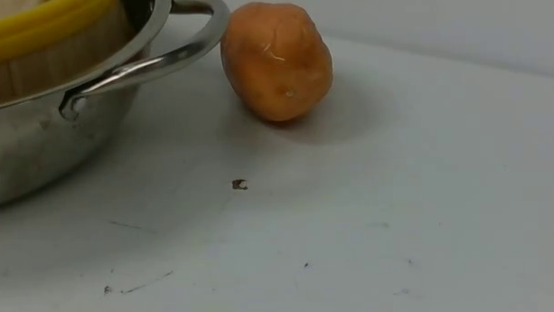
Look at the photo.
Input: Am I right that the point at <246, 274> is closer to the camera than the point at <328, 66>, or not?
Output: Yes
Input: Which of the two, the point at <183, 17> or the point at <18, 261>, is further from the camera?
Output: The point at <183, 17>, by depth.
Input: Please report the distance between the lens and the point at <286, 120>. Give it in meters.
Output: Looks like 0.481 m.
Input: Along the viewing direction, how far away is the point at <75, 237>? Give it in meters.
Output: Approximately 0.397 m.
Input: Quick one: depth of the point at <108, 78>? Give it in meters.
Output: It's roughly 0.379 m from the lens.
